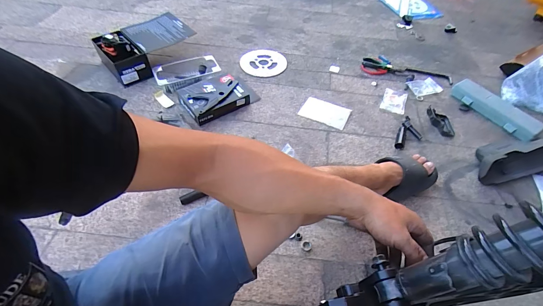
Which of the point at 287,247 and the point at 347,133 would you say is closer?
the point at 287,247

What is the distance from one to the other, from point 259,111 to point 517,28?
4.444 feet

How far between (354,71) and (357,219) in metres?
0.804

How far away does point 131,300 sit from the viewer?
37.3 centimetres

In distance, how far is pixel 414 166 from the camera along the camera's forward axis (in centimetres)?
67.4

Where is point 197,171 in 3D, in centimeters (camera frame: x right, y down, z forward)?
(-8.0, 2.1, 31.7)

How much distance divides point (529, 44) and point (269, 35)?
1.160 meters

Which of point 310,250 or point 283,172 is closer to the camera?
point 283,172

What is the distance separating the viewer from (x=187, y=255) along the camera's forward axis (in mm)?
373

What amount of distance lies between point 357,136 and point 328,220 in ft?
0.980

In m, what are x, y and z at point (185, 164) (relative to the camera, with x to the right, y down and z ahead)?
(-0.090, 0.012, 0.306)

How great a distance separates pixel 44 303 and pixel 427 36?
145.4 cm

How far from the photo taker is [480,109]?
893 millimetres

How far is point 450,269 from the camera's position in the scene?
222mm

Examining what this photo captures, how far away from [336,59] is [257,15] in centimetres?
44.6

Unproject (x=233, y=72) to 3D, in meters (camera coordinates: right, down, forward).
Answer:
(-0.133, -0.286, 1.033)

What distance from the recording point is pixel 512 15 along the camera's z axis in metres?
1.359

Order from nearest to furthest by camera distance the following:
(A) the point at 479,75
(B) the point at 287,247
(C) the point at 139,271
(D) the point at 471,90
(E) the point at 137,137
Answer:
(E) the point at 137,137
(C) the point at 139,271
(B) the point at 287,247
(D) the point at 471,90
(A) the point at 479,75

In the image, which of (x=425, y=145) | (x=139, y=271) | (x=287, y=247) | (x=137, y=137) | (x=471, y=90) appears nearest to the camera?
(x=137, y=137)

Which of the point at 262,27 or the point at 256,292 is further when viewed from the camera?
the point at 262,27

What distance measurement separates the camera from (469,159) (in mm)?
774

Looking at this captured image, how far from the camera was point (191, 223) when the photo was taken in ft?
1.289

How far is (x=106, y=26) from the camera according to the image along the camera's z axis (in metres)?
1.166
